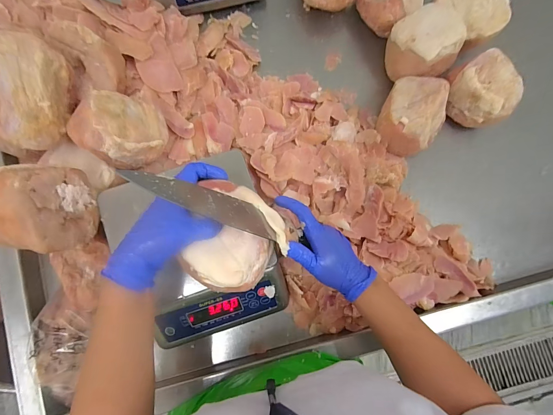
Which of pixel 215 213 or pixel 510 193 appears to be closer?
pixel 215 213

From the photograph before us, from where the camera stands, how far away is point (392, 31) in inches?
23.03

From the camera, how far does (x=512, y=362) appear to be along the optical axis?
1.361 m

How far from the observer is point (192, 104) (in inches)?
23.24

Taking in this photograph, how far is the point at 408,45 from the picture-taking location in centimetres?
56.3

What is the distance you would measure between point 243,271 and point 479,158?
524mm

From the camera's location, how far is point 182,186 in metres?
0.286

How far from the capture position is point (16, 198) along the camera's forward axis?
0.362 m

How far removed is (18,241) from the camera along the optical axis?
37.2 centimetres

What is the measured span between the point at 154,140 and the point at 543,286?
2.216 feet

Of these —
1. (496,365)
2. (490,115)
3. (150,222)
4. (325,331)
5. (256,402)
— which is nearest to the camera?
(256,402)

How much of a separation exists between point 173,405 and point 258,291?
213 mm

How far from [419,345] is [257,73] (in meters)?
0.541

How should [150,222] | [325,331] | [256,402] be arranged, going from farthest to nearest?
[325,331] > [150,222] > [256,402]

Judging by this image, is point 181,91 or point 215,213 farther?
point 181,91

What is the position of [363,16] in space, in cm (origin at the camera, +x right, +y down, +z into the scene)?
(16.7, -36.5, 61.6)

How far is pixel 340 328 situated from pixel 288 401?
246mm

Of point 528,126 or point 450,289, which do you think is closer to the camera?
point 450,289

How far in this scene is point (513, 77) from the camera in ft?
1.858

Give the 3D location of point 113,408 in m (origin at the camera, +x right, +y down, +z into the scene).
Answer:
(-0.160, 0.197, 0.279)

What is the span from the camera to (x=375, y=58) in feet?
2.076

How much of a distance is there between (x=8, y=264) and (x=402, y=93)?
2.346 ft

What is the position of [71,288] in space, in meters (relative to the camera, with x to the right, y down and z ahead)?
(-0.308, 0.123, 0.443)
